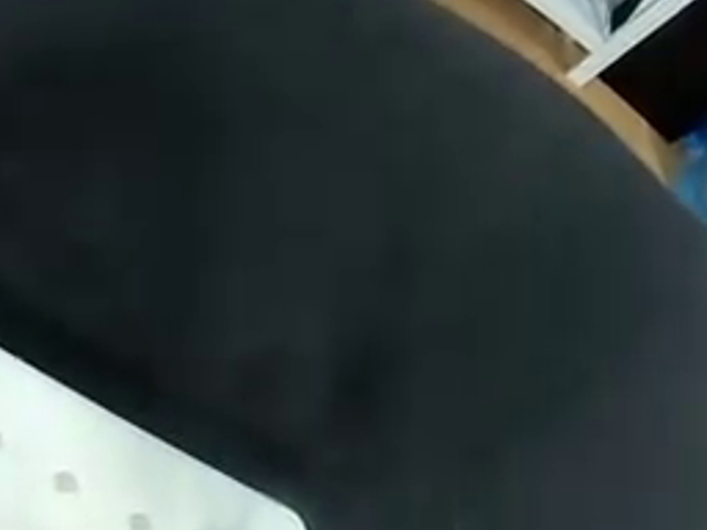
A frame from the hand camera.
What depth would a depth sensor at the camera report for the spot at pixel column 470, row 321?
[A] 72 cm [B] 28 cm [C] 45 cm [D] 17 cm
D
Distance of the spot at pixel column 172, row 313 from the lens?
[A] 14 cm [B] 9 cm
A
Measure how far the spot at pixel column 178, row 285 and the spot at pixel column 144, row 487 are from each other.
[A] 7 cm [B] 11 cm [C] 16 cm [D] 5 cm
D
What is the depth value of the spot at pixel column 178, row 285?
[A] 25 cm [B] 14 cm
B
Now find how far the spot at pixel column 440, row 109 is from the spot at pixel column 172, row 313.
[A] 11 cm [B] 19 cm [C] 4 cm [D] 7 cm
A
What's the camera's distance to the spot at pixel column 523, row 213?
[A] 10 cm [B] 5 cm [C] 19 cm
C
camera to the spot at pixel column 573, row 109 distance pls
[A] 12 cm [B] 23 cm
B
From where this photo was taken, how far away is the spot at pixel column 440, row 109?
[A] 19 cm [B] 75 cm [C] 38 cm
A
